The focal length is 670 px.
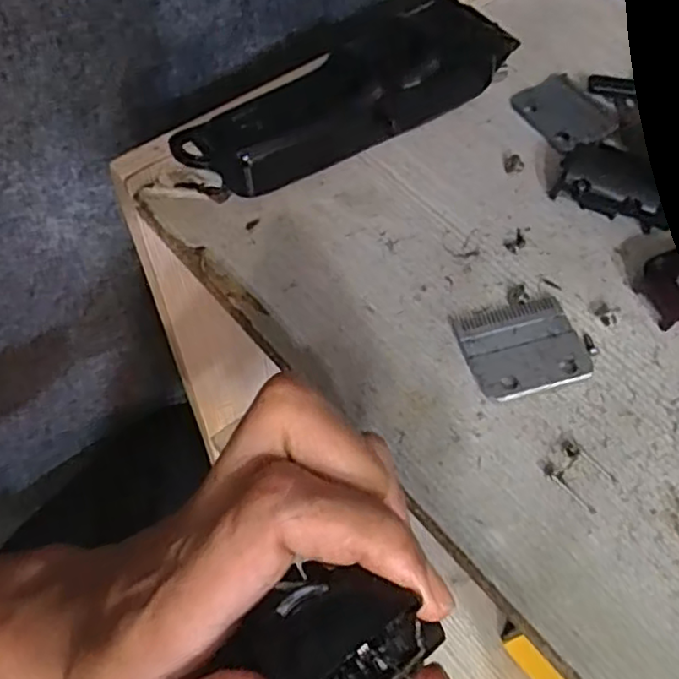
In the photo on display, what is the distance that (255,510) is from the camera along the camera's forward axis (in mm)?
151

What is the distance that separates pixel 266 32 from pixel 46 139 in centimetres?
17.8

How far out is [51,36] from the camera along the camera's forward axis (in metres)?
0.385

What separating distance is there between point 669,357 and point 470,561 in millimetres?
118

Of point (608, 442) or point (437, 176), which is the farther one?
point (437, 176)

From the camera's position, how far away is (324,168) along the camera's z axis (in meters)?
0.310

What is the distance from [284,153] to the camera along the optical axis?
11.48 inches

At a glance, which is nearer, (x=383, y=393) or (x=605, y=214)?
(x=383, y=393)

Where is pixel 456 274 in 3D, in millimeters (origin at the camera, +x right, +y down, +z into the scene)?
(50, -28, 285)

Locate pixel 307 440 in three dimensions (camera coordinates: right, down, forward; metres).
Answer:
(-0.008, 0.025, 0.163)

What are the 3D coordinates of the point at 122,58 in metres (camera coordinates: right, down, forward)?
(-0.138, -0.179, 0.424)

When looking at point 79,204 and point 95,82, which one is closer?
point 95,82

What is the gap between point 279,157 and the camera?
0.291m

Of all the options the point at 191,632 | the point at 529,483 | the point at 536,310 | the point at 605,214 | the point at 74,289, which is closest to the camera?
the point at 191,632

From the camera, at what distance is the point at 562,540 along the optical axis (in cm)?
22.6

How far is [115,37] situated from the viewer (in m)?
0.413

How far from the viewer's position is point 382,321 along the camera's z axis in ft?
0.892

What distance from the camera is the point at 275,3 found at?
482 mm

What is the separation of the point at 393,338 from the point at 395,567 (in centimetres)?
12.8

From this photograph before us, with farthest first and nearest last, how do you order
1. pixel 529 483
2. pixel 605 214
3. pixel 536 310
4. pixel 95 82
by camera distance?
pixel 95 82, pixel 605 214, pixel 536 310, pixel 529 483

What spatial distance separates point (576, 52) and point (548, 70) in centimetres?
2.6

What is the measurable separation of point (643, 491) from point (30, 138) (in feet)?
1.297

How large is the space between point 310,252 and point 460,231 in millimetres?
68
